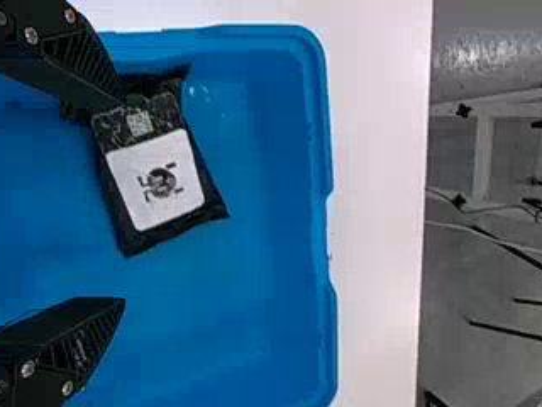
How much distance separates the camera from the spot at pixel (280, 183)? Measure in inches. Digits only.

12.2

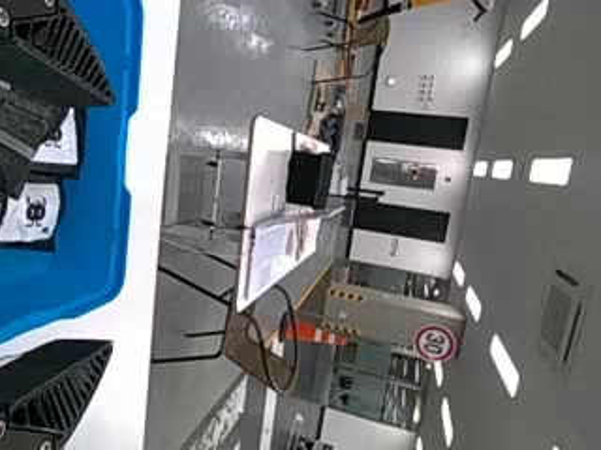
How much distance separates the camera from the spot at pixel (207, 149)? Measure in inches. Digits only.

96.9

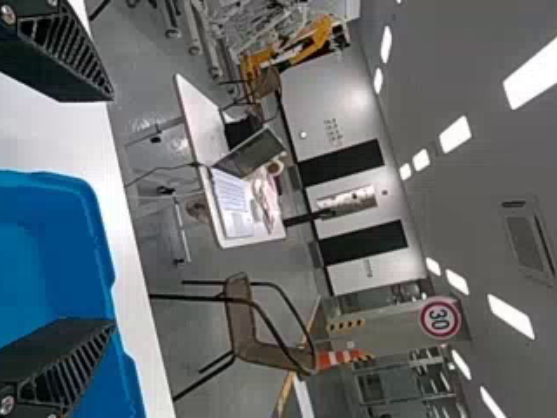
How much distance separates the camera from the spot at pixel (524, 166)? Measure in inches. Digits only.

142.3

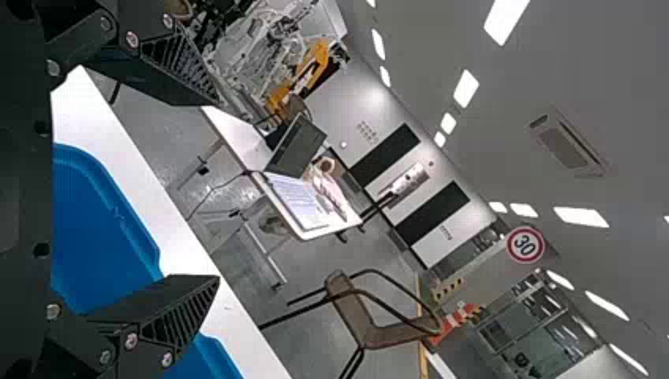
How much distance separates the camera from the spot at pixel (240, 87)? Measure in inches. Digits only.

208.3

